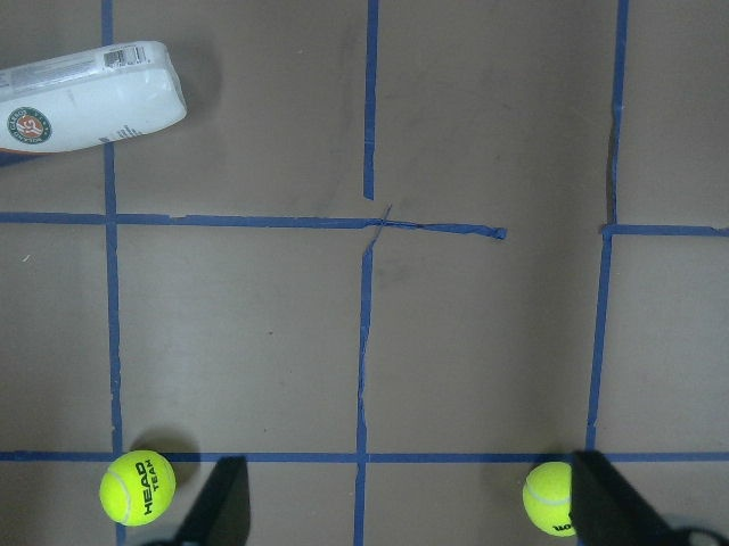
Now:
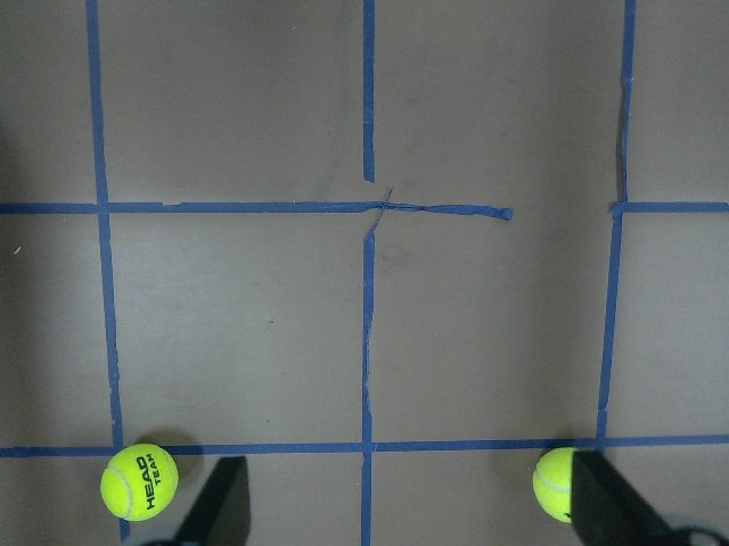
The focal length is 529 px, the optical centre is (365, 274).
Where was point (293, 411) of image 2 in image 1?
[289, 420]
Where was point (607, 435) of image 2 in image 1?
[596, 450]
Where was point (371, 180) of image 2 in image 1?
[371, 198]
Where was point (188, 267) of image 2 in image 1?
[191, 278]
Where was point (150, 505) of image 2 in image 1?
[148, 510]
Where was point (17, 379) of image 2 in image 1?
[21, 384]
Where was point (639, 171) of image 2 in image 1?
[629, 195]
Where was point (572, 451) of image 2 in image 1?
[562, 463]
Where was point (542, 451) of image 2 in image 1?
[532, 464]
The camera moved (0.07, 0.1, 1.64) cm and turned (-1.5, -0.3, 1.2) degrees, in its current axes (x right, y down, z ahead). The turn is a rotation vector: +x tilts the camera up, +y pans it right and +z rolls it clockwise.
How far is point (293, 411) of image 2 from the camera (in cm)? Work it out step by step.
Same point in image 1: (289, 420)
Lens distortion: small
Without the rotation = (289, 420) rotated by (1.5, 0.3, -1.2) degrees = (295, 407)
Parallax in y = 407 − 411 = -4 px, too small to triangulate
Estimated depth ≈ 52.0 cm
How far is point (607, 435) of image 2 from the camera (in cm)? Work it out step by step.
Same point in image 1: (596, 450)
Lens distortion: small
Without the rotation = (596, 450) rotated by (1.5, 0.3, -1.2) degrees = (601, 430)
Parallax in x = 601 − 607 = -6 px, too small to triangulate
Estimated depth ≈ 53.8 cm
